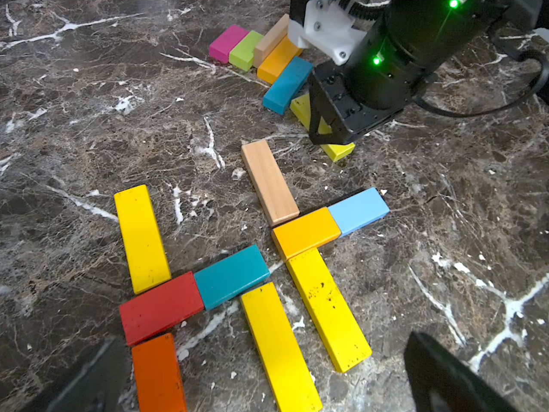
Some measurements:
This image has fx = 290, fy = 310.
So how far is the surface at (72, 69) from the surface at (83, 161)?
136mm.
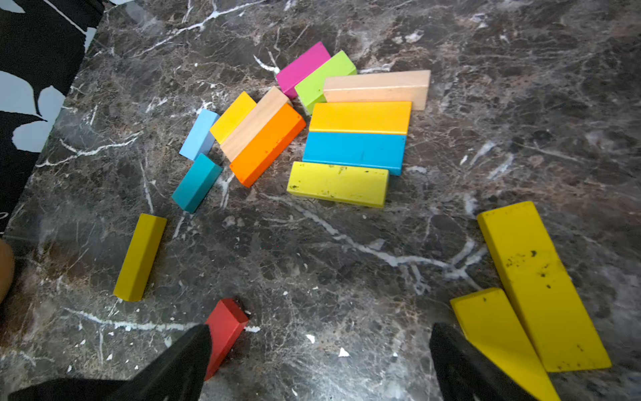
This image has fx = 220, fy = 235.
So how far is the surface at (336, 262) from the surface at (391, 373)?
84mm.
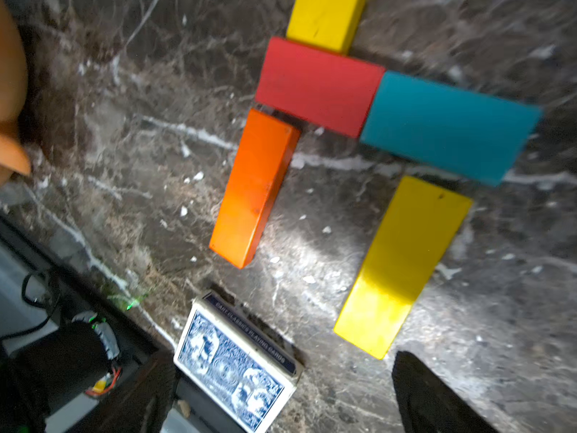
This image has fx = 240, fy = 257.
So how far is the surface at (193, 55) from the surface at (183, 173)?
74mm.
